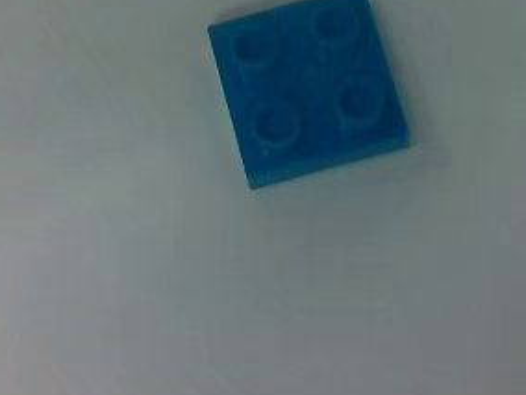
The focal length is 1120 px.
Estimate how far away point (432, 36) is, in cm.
22.1
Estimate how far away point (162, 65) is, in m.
0.222
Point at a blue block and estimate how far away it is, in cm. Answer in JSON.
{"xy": [308, 88], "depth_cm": 21.1}
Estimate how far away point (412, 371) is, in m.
0.201
